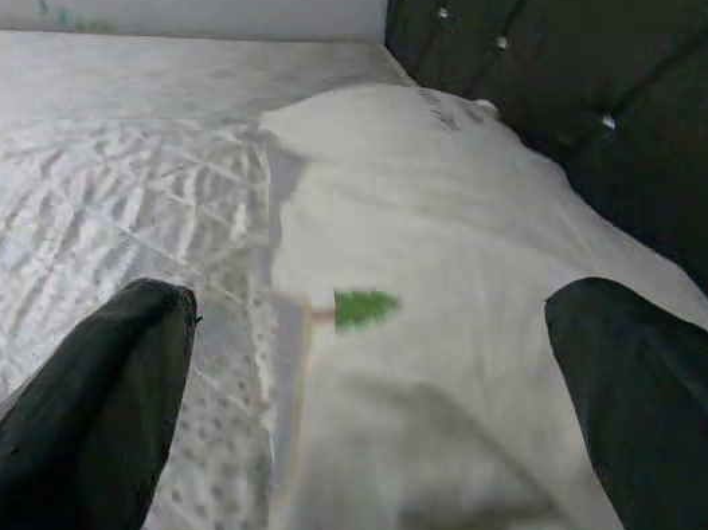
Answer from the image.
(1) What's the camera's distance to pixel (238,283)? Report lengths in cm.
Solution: approximately 57.8 centimetres
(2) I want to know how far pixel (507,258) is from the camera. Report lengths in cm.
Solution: approximately 37.2 centimetres
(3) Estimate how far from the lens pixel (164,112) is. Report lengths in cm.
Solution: approximately 93.7 centimetres
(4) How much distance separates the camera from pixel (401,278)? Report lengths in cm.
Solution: approximately 36.7 centimetres
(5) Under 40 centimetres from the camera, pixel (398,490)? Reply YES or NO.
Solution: YES
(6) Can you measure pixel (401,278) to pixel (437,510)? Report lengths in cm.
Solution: approximately 14.3 centimetres
